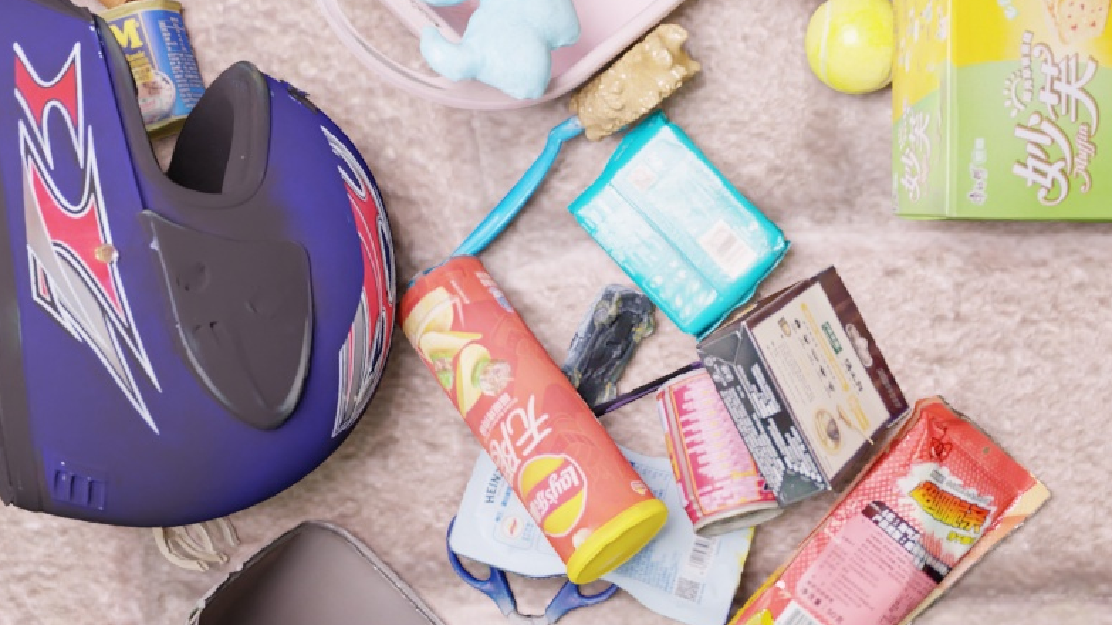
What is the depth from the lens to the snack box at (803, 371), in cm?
82.5
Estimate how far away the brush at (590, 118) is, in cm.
85.1
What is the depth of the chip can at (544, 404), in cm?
81.5
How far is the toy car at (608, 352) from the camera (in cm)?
86.1
